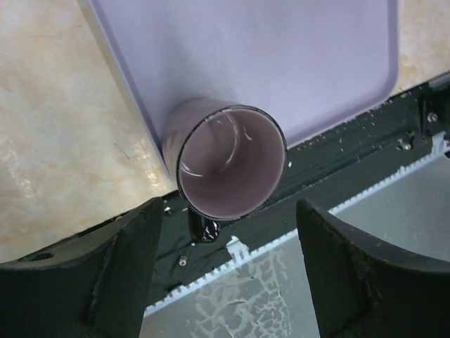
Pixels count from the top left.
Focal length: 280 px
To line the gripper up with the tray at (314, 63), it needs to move 91 millimeters to the right.
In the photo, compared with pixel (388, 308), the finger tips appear higher.
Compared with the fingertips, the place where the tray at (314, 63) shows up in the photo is higher.
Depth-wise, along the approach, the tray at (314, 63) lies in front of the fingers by 200 millimeters.
